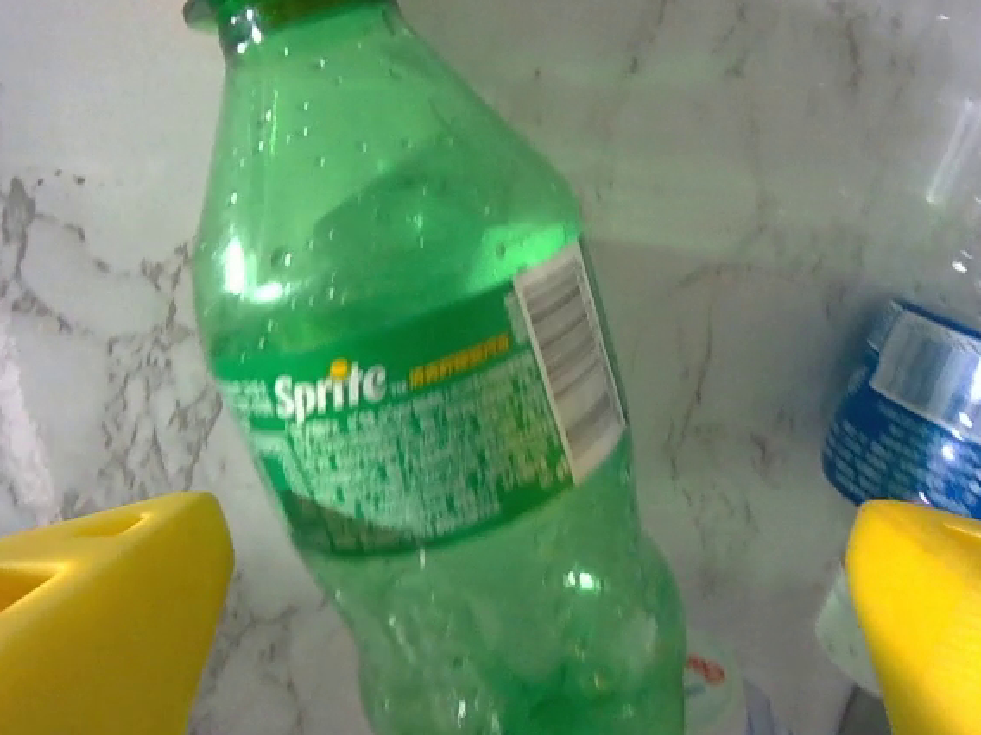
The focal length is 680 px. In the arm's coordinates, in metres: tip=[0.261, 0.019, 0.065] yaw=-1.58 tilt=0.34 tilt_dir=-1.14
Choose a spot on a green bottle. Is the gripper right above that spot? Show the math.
Green bottle: pixel (408, 351)
Spot straight below the gripper: (538, 532)
Offset right in the image ≈ -0.016 m
Offset up in the image ≈ 0.029 m
Image right, in the arm's axes = (cos(yaw), sin(yaw)) = (cos(-1.58), sin(-1.58)) = (-0.009, -1.000)
Image up, in the arm's axes = (-sin(yaw), cos(yaw)) = (1.000, -0.009)
Move = offset right · image right + offset up · image up = -0.016 · (-0.009, -1.000) + 0.029 · (1.000, -0.009) = (0.029, 0.016) m
New position = tip + move = (0.261, 0.019) + (0.029, 0.016) = (0.290, 0.035) m
Distance to move = √(0.029² + 0.016²) = 0.033 m
Lined up (within 0.02 m)? 0.033 ≥ 0.02, so no
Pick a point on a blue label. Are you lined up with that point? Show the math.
Blue label: pixel (966, 423)
Spot straight below the gripper: (538, 532)
Offset right in the image ≈ 0.092 m
Offset up in the image ≈ -0.004 m
Image right, in the arm's axes = (cos(yaw), sin(yaw)) = (cos(-1.58), sin(-1.58)) = (-0.009, -1.000)
Image up, in the arm's axes = (-sin(yaw), cos(yaw)) = (1.000, -0.009)
Move = offset right · image right + offset up · image up = 0.092 · (-0.009, -1.000) + (-0.004) · (1.000, -0.009) = (-0.005, -0.092) m
New position = tip + move = (0.261, 0.019) + (-0.005, -0.092) = (0.256, -0.073) m
Distance to move = √((-0.005)² + (-0.092)²) = 0.092 m
Lined up (within 0.02 m)? 0.092 ≥ 0.02, so no
